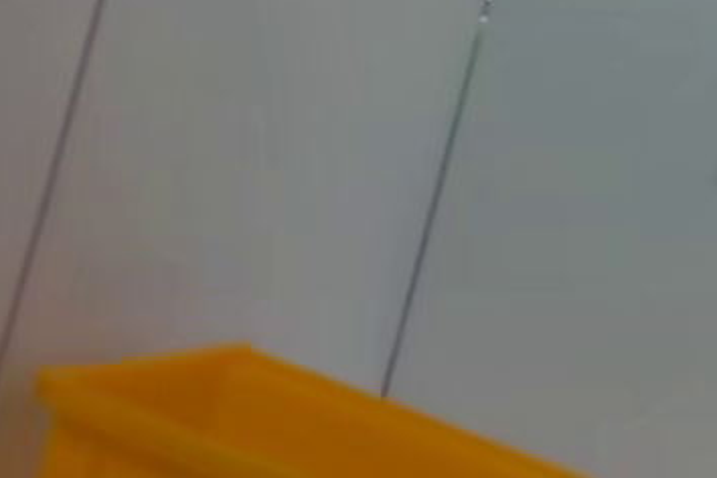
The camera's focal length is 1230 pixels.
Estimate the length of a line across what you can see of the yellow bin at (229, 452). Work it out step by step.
Physical span ≈ 19.3 cm
Opposite edges: (47, 452), (515, 452)
Span in the image = 515 − 47 = 468 px
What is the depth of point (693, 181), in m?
0.812
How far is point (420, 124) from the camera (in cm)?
79.7
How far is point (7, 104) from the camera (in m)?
0.482
